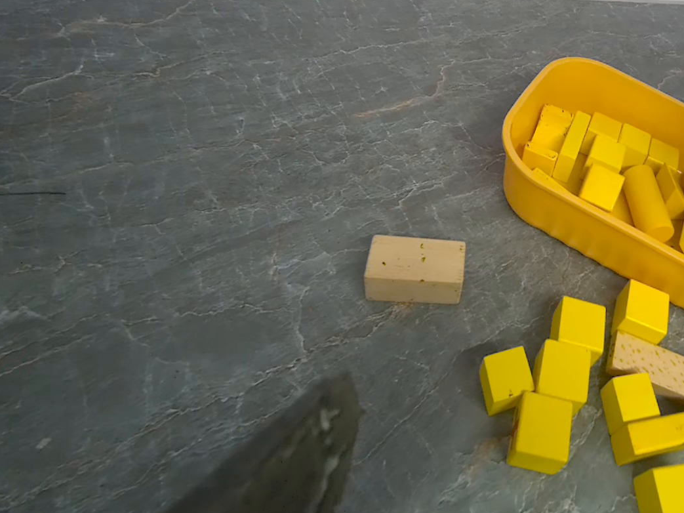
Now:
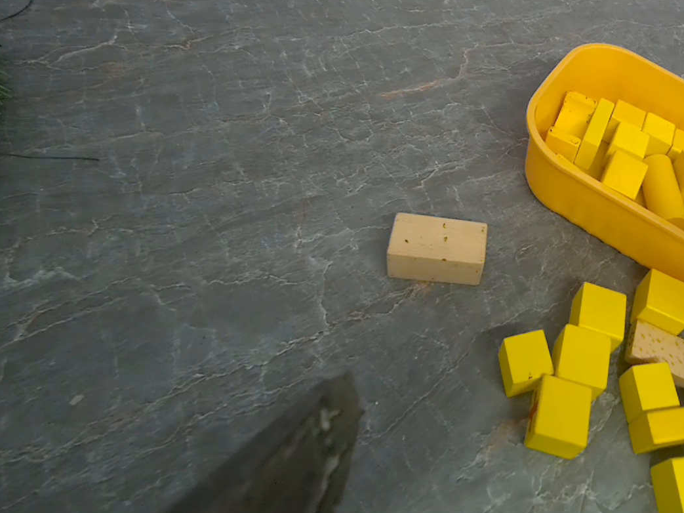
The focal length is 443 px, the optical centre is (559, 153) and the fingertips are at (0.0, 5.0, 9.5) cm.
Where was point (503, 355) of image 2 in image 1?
[483, 373]
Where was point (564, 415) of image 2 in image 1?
[546, 431]
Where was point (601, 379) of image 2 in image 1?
[581, 392]
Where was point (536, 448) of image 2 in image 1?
[518, 465]
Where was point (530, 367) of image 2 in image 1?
[510, 384]
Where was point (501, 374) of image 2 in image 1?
[482, 393]
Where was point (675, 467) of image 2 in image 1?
[656, 477]
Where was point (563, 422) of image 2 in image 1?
[545, 437]
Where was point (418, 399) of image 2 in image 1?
[399, 423]
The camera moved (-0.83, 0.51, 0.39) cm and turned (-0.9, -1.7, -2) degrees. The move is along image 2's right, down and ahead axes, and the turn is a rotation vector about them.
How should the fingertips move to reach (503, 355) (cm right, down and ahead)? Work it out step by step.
Match in image 1: (483, 373)
Lens distortion: small
Without the rotation = (483, 373) rotated by (0.9, 1.7, 2) degrees = (490, 361)
Parallax in x = 490 - 503 = -13 px
Pixels from centre = 490 - 559 = -69 px
Depth = (focal length × move right - pixels from centre × move ahead) / parallax = (443 × (-0.83) - (-69) × 0.39) / (-13) = (-367.69 - (-26.91)) / (-13) = -340.78 / (-13) = 26.2 cm
Right of the camera ≈ -3.3 cm
Down from the camera ≈ 11.2 cm
From the fingertips = (right, down, depth) - fingertips = (-3.3, 11.2, 26.2) - (0.0, 5.0, 9.5) = (-3.3, 6.2, 16.7) cm
Is that point where the fingertips would close? no
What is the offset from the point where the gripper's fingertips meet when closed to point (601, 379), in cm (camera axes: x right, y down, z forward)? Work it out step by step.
Match in image 1: (581, 392)
Lens distortion: small
Without the rotation = (581, 392) rotated by (0.9, 1.7, 2) degrees = (586, 384)
Parallax in x = 586 - 601 = -15 px
Pixels from centre = 586 - 559 = 27 px
Depth = (focal length × move right - pixels from centre × move ahead) / parallax = (443 × (-0.83) - 27 × 0.39) / (-15) = (-367.69 - 10.53) / (-15) = -378.22 / (-15) = 25.2 cm
Right of the camera ≈ 2.4 cm
Down from the camera ≈ 12.0 cm
From the fingertips = (right, down, depth) - fingertips = (2.4, 12.0, 25.2) - (0.0, 5.0, 9.5) = (2.4, 7.0, 15.7) cm
Is that point where the fingertips would close? no
